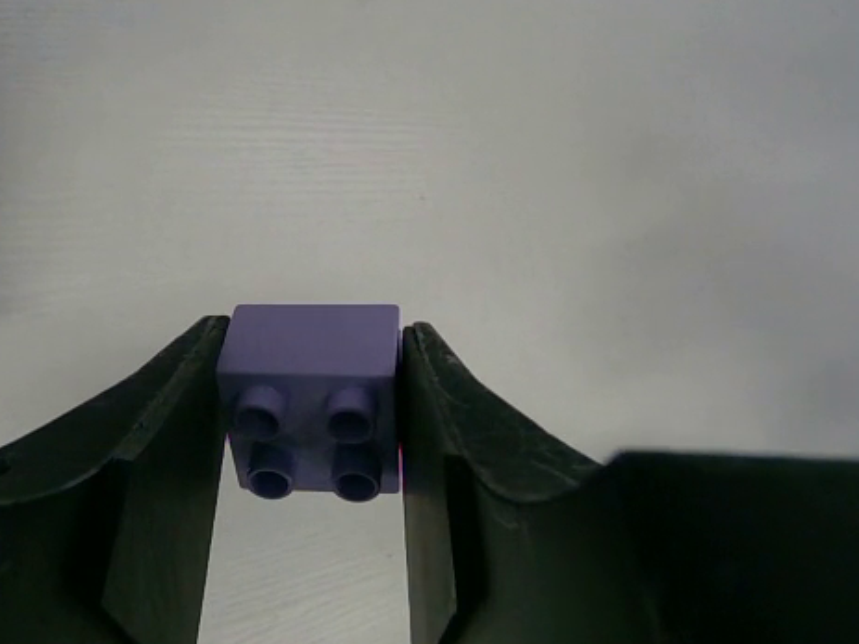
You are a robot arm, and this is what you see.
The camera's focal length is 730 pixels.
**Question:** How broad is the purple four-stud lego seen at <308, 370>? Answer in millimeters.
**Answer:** Roughly 30 mm

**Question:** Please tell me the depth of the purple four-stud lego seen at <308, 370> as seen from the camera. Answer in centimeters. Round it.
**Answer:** Roughly 12 cm

